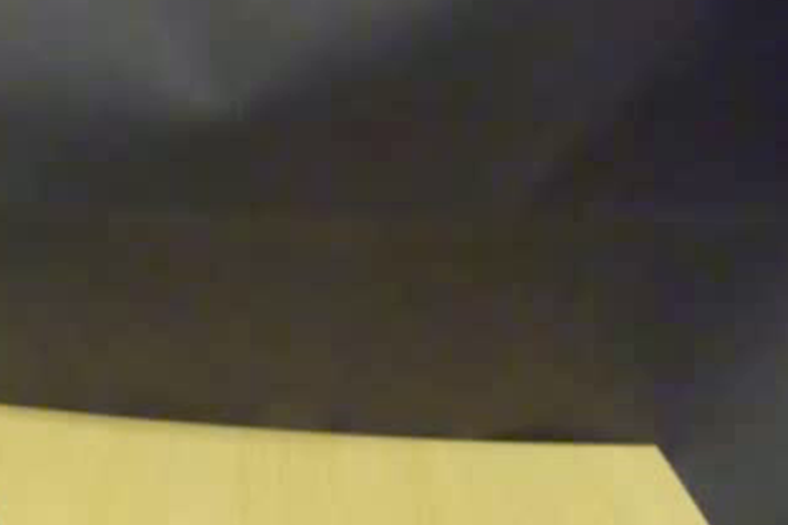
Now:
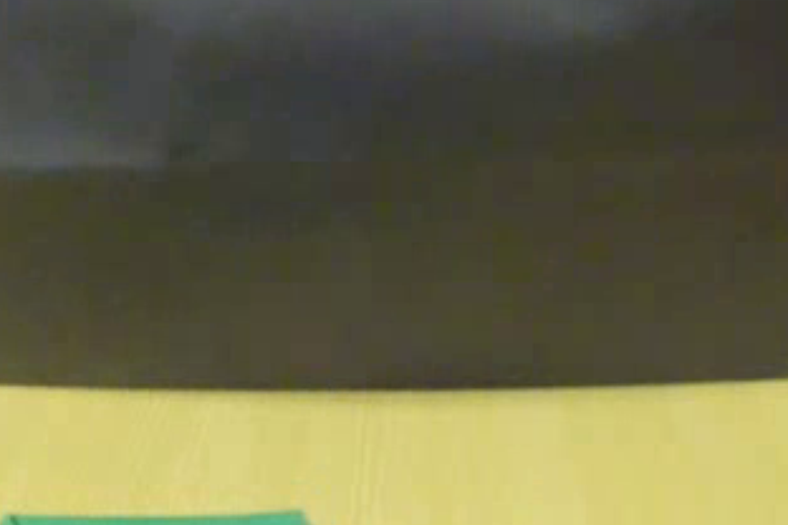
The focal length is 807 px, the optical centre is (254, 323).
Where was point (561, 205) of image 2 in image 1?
[217, 255]
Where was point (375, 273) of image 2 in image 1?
[64, 302]
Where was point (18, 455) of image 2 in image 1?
out of view
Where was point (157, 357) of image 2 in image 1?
out of view
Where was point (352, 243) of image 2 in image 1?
[45, 274]
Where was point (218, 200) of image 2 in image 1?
out of view
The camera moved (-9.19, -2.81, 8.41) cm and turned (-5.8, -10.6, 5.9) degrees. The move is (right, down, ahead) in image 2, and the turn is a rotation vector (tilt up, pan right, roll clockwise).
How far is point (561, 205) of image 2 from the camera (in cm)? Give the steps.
In image 1: (217, 255)
Lens distortion: too large to triangulate
Depth ~ 36.9 cm
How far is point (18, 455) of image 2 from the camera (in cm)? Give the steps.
In image 1: out of view, so can't triangulate
Depth ~ 46.2 cm
